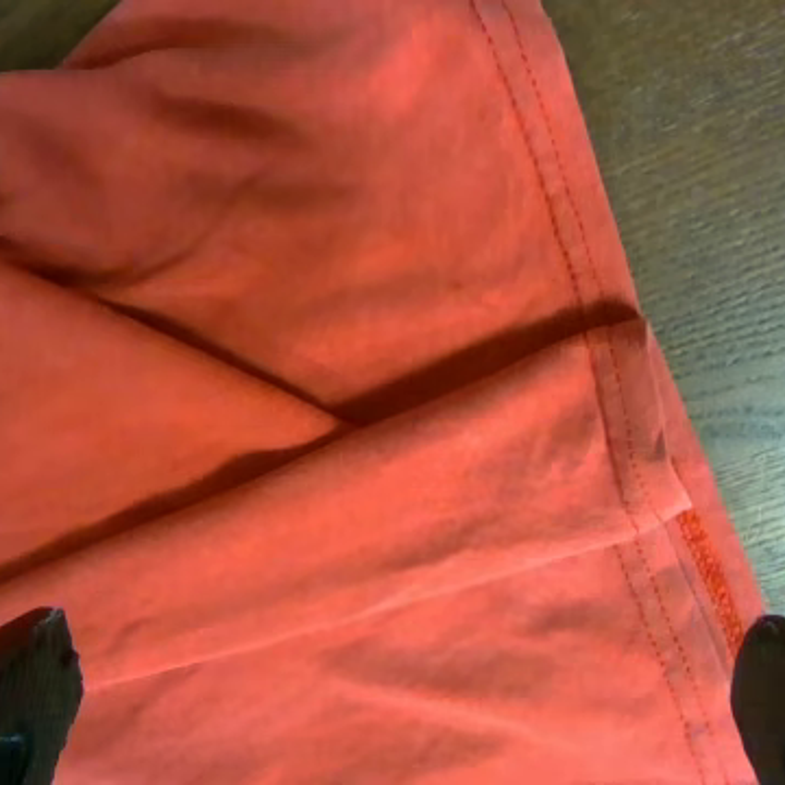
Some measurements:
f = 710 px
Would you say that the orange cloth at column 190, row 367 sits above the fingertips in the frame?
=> yes
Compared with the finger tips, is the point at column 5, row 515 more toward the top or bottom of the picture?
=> top
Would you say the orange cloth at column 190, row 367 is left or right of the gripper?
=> left
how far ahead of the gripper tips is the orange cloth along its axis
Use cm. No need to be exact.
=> 12cm
